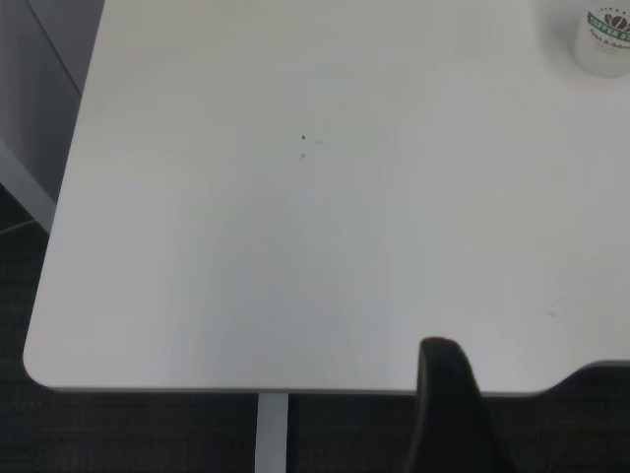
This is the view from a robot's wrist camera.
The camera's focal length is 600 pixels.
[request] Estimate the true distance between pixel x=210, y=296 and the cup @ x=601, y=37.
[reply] About 421 mm
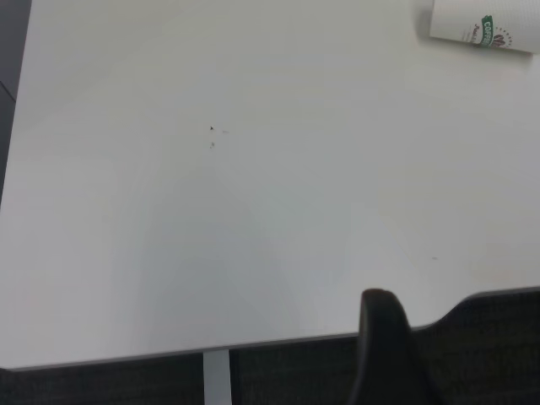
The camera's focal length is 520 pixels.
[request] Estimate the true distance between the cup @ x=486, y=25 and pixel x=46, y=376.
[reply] About 1323 mm
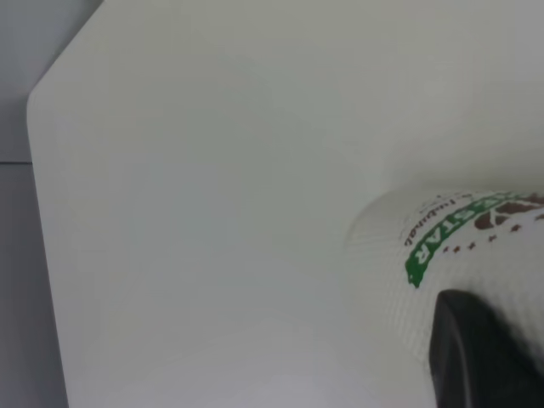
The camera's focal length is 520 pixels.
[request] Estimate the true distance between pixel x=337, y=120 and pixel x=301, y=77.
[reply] About 36 mm
